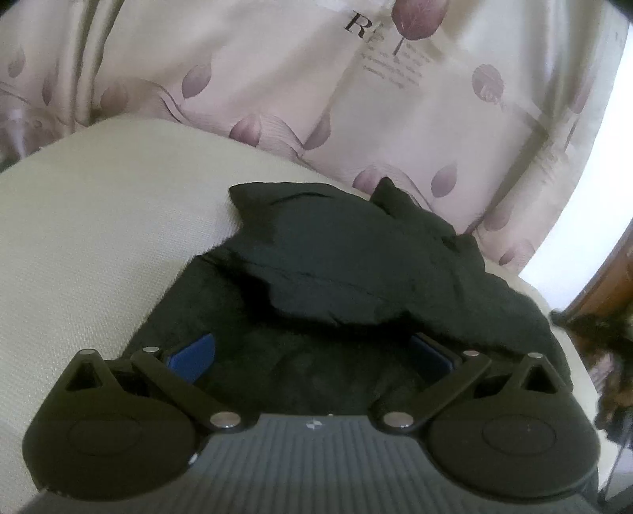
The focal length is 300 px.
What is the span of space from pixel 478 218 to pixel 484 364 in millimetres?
632

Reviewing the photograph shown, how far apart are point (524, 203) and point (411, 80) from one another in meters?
0.371

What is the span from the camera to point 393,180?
0.555m

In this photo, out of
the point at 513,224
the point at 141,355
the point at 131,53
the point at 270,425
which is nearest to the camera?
the point at 270,425

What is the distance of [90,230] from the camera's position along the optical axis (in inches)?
8.04

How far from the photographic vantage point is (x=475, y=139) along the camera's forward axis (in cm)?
48.9

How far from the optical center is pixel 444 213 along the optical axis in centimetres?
60.2

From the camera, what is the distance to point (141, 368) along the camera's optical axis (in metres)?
0.078

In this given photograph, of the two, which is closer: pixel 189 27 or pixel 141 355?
pixel 141 355

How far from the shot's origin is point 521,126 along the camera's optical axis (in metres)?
0.454

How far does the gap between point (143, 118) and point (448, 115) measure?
22.43 inches

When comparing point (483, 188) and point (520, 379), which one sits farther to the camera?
point (483, 188)

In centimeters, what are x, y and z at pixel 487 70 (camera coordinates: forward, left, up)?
(38.9, -32.4, 36.5)

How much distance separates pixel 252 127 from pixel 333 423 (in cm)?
53.2

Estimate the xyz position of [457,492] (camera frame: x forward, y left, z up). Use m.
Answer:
(0.036, -0.026, -0.041)

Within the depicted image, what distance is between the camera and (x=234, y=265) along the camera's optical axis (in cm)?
18.8

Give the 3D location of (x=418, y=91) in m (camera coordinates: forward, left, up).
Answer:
(0.421, -0.180, 0.299)

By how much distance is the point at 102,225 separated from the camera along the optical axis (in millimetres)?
216

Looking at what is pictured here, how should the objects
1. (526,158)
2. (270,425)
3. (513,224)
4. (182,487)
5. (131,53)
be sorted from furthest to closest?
(513,224) > (526,158) > (131,53) > (270,425) > (182,487)

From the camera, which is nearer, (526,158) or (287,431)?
(287,431)

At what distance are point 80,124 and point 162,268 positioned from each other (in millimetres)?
454

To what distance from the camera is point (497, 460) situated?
40 millimetres

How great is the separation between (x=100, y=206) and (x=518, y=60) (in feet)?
2.326
